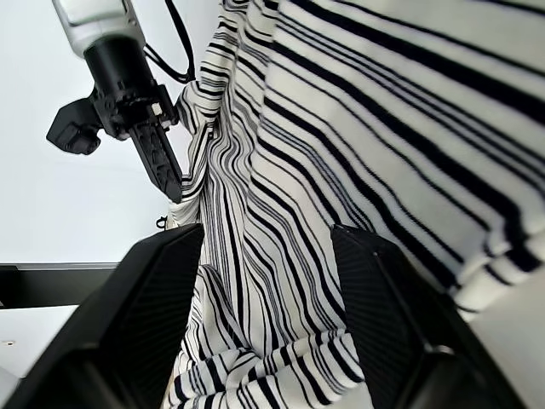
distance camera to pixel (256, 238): 18cm.
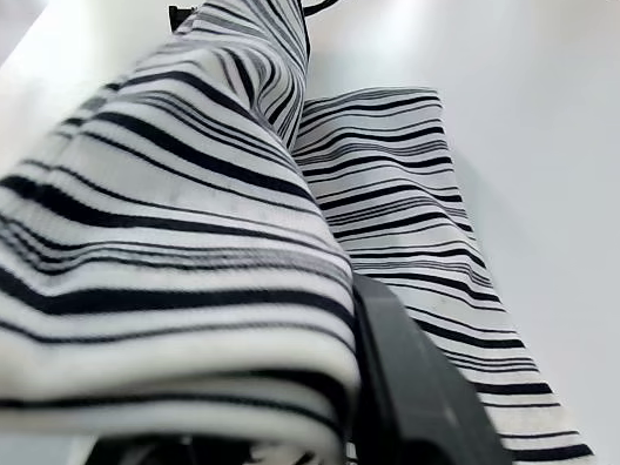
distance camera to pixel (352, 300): 7cm.
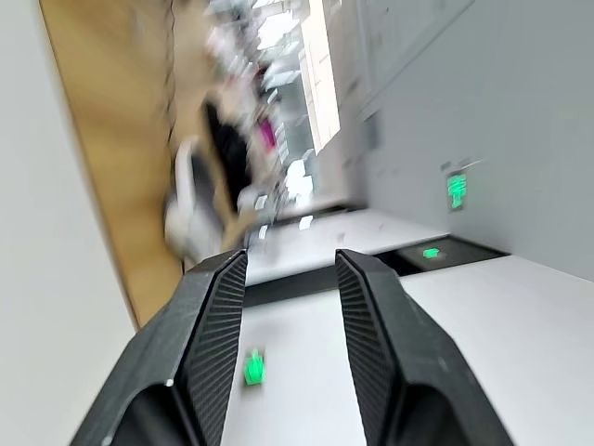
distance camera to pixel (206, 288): 7cm.
